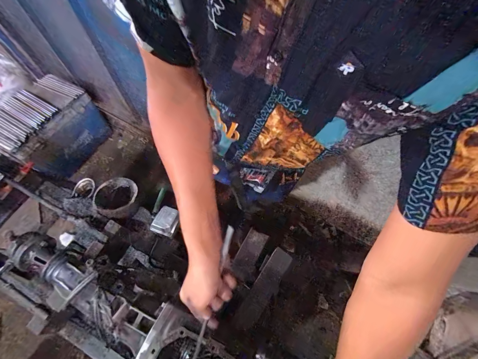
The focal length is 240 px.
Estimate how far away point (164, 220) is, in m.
0.715
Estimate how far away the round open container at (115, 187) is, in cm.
74.9
